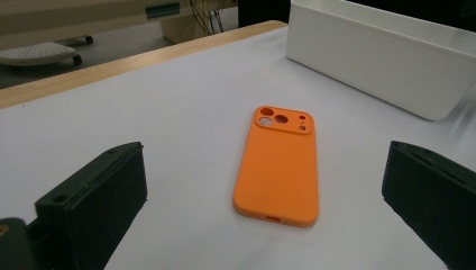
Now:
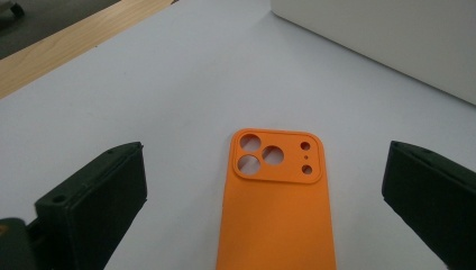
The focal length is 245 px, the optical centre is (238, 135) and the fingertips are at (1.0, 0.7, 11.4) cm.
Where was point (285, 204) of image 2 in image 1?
[287, 142]
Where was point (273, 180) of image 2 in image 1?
[280, 129]
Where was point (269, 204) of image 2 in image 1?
[277, 140]
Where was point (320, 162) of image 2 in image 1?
[311, 125]
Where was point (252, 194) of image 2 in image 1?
[266, 134]
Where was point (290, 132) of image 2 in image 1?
[293, 110]
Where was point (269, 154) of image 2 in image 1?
[279, 119]
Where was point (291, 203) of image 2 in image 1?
[290, 142]
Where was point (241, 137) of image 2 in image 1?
[261, 109]
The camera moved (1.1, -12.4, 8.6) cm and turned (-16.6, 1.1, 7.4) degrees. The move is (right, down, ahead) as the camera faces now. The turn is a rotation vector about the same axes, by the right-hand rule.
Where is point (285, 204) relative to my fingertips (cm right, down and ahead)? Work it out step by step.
Match in image 1: (287, 142)
Lens distortion: small
Corrected for the turn = (287, 142) rotated by (16.6, -1.1, -7.4) degrees = (280, 63)
Shift in y = 63 - 204 = -141 px
Pixels from centre = 63 - 135 = -72 px
Depth = (focal length * move down - pixels from centre * move ahead) / shift = (245 * (-12.4) - (-72) * 8.6) / (-141) = (-3038 - (-619.2)) / (-141) = -2418.8 / (-141) = 17.2 cm
Right of the camera = (x - centre x) * depth / focal length = (285 - 238) * 17.2 / 245 = 3.3 cm
Down from the camera = (y - centre y) * depth / focal length = (204 - 135) * 17.2 / 245 = 4.8 cm
From the fingertips = (right, down, depth) - fingertips = (3.3, 4.8, 17.2) - (1.0, 0.7, 11.4) = (2.3, 4.1, 5.8) cm
Is that point where the fingertips would close? no
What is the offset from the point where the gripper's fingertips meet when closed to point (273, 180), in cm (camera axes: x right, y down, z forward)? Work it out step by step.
Match in image 1: (280, 129)
Lens distortion: small
Corrected for the turn = (280, 129) rotated by (16.6, -1.1, -7.4) degrees = (271, 50)
Shift in y = 50 - 180 = -130 px
Pixels from centre = 50 - 135 = -85 px
Depth = (focal length * move down - pixels from centre * move ahead) / shift = (245 * (-12.4) - (-85) * 8.6) / (-130) = (-3038 - (-731)) / (-130) = -2307 / (-130) = 17.7 cm
Right of the camera = (x - centre x) * depth / focal length = (273 - 238) * 17.7 / 245 = 2.5 cm
Down from the camera = (y - centre y) * depth / focal length = (180 - 135) * 17.7 / 245 = 3.3 cm
From the fingertips = (right, down, depth) - fingertips = (2.5, 3.3, 17.7) - (1.0, 0.7, 11.4) = (1.5, 2.6, 6.3) cm
Is that point where the fingertips would close? no
